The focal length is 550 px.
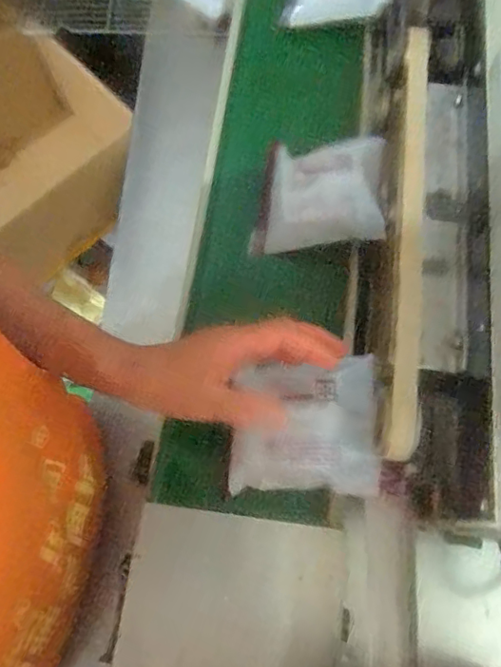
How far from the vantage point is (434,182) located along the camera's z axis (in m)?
0.41

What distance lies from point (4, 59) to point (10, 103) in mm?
79

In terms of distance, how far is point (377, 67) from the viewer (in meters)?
0.55

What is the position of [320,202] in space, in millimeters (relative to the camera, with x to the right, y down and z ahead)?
(61, -114, 478)

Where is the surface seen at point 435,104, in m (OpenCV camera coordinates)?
(0.155, -0.192, 0.459)

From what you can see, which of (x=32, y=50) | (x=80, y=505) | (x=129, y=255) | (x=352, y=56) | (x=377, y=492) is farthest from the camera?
(x=32, y=50)

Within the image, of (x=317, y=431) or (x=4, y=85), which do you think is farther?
(x=4, y=85)

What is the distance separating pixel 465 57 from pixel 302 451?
1.149ft

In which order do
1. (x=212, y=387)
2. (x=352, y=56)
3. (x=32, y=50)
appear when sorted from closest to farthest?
(x=212, y=387) → (x=352, y=56) → (x=32, y=50)

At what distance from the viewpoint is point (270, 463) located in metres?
0.40

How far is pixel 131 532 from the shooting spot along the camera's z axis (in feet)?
1.47

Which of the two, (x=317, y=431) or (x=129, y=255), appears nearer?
(x=317, y=431)

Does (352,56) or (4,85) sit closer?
(352,56)

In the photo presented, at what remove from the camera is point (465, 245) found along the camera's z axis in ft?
1.29

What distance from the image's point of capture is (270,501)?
1.362ft

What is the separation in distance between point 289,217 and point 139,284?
0.30 m

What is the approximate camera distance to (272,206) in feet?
1.62

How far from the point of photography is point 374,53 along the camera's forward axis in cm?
55.2

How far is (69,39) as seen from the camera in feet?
2.62

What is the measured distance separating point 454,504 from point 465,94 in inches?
12.39

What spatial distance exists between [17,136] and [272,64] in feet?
2.25

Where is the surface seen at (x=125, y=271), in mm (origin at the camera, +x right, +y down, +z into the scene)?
(-166, -83, 724)

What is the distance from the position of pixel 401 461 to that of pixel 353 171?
0.795ft
